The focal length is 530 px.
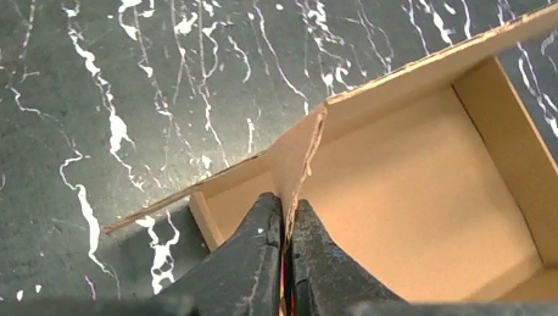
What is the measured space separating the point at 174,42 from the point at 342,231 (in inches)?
7.82

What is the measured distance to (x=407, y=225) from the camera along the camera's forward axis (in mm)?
430

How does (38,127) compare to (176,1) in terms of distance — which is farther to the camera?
(176,1)

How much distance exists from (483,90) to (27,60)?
359mm

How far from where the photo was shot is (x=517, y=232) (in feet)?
1.49

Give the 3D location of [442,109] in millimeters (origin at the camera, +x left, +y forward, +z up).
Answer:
(-145, 459, 43)

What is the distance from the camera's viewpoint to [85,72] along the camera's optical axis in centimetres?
39.2

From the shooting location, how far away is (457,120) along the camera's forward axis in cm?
46.0

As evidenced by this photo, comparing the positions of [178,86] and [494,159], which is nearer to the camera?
[178,86]

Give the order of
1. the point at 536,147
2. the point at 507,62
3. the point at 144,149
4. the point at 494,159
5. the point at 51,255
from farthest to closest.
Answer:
the point at 507,62 > the point at 494,159 > the point at 536,147 > the point at 144,149 > the point at 51,255

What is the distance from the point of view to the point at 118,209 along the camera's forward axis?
0.38 m

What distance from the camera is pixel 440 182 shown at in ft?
1.46

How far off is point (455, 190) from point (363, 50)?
0.14m

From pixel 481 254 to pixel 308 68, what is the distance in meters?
0.21

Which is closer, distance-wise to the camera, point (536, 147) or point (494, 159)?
point (536, 147)

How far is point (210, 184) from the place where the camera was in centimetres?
36.8

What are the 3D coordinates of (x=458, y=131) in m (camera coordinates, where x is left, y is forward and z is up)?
(-0.158, 0.458, 0.024)

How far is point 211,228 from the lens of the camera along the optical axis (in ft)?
1.22

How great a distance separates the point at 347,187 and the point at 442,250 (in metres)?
0.10

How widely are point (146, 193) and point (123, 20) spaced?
0.444ft

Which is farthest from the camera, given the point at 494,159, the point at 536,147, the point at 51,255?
the point at 494,159

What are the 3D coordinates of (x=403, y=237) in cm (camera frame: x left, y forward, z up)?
(-10.2, 42.7, -6.4)

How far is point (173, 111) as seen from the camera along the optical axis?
1.322 ft
